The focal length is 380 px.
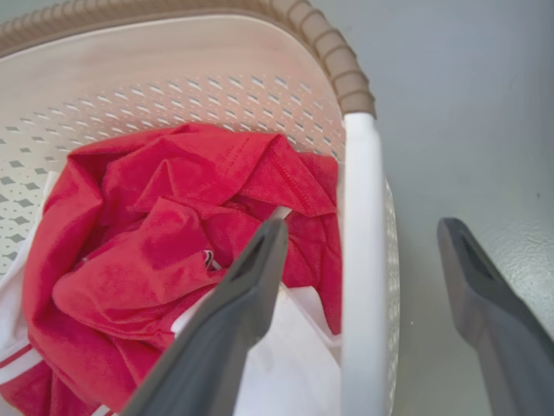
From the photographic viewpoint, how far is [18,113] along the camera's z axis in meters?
0.233

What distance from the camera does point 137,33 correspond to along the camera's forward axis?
16.9cm

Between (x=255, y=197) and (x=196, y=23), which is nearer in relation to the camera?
(x=196, y=23)

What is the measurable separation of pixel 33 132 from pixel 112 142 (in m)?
0.055

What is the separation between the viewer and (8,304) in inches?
9.66

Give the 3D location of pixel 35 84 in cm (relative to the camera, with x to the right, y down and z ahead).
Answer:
(-12.1, -6.3, 21.2)

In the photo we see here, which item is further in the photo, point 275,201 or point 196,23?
point 275,201

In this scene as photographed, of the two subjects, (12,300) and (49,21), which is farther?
(12,300)

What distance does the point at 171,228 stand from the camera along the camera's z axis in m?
0.193

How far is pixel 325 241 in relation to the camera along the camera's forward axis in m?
0.234

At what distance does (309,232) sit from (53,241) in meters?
0.136

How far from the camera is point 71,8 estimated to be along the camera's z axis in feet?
0.520

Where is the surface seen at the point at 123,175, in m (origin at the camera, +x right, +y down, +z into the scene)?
(-0.083, -0.018, 0.225)

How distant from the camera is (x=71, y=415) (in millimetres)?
257

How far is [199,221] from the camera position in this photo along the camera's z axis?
203 millimetres

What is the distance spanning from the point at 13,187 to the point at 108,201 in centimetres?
8.6

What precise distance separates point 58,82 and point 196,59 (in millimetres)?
80

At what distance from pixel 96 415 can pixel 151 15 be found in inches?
9.18

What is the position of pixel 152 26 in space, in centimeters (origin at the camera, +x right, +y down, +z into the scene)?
(-5.1, -7.4, 16.4)

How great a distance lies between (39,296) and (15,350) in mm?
62

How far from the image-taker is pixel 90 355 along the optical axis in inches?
8.28
